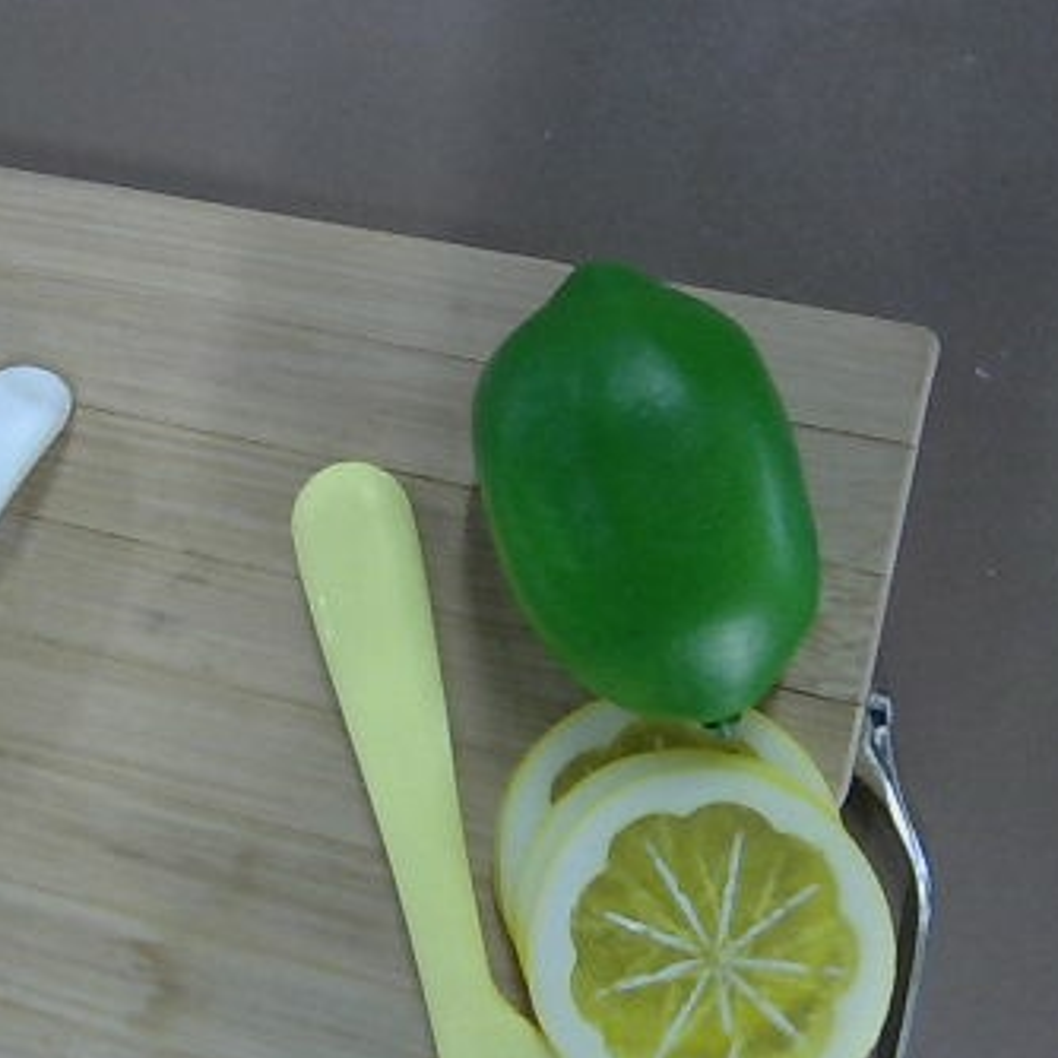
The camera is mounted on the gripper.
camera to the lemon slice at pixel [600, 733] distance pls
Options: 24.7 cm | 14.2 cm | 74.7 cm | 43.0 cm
24.7 cm
